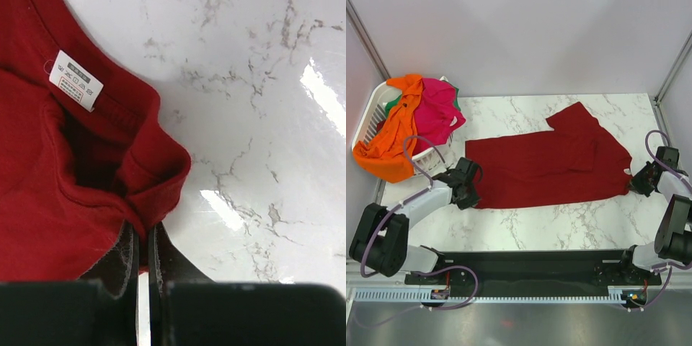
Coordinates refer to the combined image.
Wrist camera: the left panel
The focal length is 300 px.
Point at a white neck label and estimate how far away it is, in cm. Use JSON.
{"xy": [75, 80], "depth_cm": 14.8}
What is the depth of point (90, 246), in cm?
18.8
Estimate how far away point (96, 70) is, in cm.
14.5
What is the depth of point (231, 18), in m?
0.119
